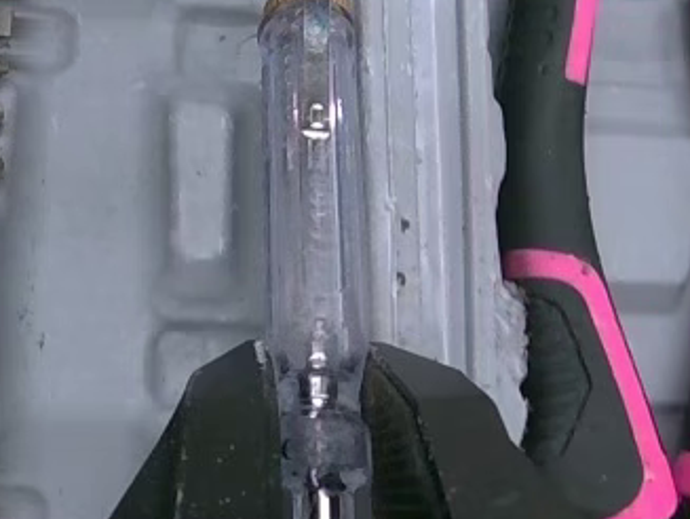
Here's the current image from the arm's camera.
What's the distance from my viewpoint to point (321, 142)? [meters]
0.108 m

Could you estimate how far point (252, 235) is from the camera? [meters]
0.121 m

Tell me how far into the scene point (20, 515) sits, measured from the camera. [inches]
4.2 in

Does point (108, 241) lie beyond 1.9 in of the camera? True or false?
true

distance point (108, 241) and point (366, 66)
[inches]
1.8 in

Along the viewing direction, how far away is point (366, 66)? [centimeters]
12.0 cm

